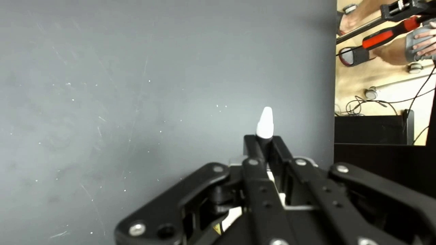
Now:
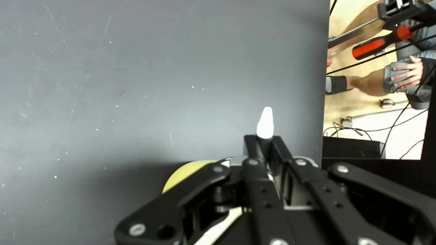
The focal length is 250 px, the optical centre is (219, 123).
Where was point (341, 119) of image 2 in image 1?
[364, 91]
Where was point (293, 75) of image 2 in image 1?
[304, 80]
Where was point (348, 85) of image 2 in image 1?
[370, 55]
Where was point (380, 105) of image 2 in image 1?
[408, 71]
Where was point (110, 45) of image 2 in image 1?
[149, 83]
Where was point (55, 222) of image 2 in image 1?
hidden
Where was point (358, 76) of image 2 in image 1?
hidden
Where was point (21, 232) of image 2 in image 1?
[108, 231]
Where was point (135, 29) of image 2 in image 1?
[166, 66]
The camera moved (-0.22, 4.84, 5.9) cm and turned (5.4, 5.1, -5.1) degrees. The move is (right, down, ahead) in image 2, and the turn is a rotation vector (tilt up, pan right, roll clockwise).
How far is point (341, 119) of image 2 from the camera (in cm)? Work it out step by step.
Match in image 1: (364, 91)
Lens distortion: small
Corrected for the turn = (364, 91) rotated by (-5.4, -5.1, 5.1) degrees = (336, 127)
Parallax in y = 127 − 119 = 8 px, too small to triangulate
Estimated depth ≈ 163.0 cm
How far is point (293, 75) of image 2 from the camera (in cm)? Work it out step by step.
Match in image 1: (304, 80)
Lens distortion: small
Corrected for the turn = (304, 80) rotated by (-5.4, -5.1, 5.1) degrees = (281, 111)
Parallax in y = 111 − 75 = 36 px
Pixels from centre = 111 − 123 = -12 px
Depth = (focal length × move down − pixels from centre × move ahead) / parallax = (250 × 4.84 − (-12) × 5.9) / 36 = (1210 − (-70.8)) / 36 = 1280.8 / 36 = 35.6 cm
